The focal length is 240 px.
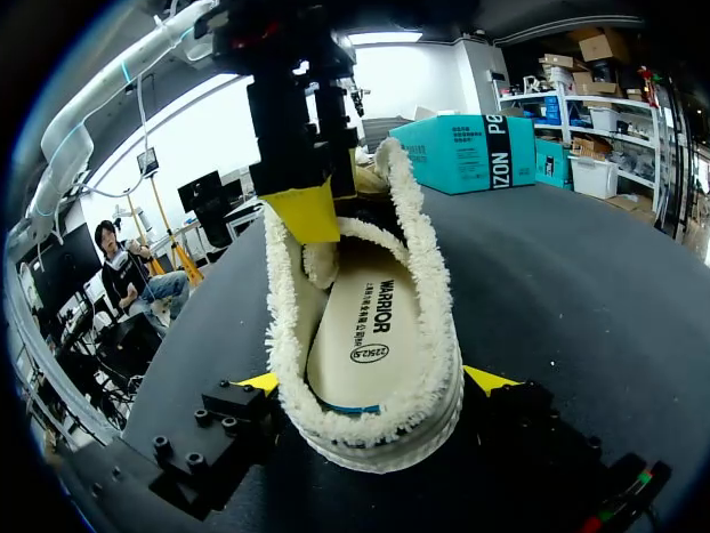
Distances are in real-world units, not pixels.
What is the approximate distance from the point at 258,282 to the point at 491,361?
23.3 centimetres

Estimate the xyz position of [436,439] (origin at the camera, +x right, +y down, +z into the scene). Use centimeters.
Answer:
(2.8, 6.3, 6.7)

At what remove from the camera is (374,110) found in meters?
2.824

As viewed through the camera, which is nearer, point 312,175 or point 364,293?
point 312,175

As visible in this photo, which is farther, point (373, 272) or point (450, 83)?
point (450, 83)

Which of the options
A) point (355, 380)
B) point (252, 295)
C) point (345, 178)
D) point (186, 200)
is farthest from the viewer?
point (186, 200)

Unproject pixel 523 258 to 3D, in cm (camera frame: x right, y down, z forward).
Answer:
(14.6, -0.9, 17.3)

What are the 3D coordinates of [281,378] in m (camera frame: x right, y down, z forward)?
(-0.025, 0.036, 0.070)

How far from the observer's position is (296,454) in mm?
82

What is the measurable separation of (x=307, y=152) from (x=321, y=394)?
89 mm

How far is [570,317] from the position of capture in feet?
0.337

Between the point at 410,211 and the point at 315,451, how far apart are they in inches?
4.50

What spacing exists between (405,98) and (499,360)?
3678 mm

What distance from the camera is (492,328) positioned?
120 millimetres

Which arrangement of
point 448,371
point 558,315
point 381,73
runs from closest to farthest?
point 448,371, point 558,315, point 381,73

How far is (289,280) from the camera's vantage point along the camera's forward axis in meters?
0.102

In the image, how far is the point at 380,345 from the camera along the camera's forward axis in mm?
99

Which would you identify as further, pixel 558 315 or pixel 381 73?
pixel 381 73

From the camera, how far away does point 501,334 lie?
113mm

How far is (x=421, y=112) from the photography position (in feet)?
9.084

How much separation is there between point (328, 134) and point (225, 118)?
3.642 meters

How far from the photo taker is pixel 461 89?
8.862ft

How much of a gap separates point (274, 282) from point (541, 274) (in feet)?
0.613
